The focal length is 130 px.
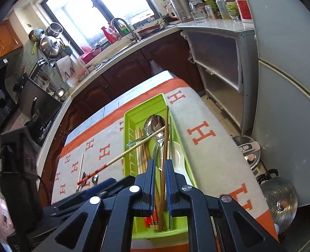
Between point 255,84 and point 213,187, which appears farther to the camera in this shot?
point 255,84

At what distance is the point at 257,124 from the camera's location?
534 millimetres

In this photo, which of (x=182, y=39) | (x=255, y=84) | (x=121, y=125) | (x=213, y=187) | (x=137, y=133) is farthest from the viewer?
(x=182, y=39)

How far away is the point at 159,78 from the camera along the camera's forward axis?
50.6cm

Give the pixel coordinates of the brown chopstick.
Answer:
[165, 152]

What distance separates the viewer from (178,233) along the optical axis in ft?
0.394

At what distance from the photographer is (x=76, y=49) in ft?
4.001

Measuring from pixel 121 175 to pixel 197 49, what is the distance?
89.6 centimetres

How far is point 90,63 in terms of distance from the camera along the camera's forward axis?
4.225 feet

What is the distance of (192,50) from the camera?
85.3 centimetres

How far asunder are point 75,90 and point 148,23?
108.6 cm

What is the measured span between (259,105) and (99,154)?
691mm

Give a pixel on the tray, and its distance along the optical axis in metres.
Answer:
(130, 118), 0.355 metres

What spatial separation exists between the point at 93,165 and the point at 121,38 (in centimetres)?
142.6

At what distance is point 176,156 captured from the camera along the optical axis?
234 millimetres

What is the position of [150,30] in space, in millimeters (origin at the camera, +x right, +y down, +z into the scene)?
(-45, -856, 917)

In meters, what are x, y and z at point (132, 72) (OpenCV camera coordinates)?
(-0.185, -0.439, 0.978)

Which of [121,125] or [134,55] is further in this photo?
[134,55]

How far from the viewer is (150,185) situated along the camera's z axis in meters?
0.082
